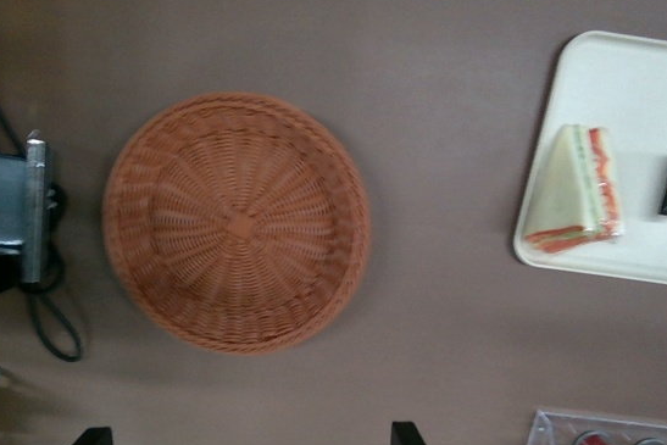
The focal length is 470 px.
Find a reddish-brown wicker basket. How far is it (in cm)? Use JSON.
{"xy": [237, 206], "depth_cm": 56.3}
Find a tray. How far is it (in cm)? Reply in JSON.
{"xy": [635, 87], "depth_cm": 52.7}
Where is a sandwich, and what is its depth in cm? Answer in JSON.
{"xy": [576, 206], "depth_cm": 49.3}
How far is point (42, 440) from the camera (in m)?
0.674
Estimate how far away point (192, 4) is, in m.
0.515
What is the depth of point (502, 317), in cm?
61.0
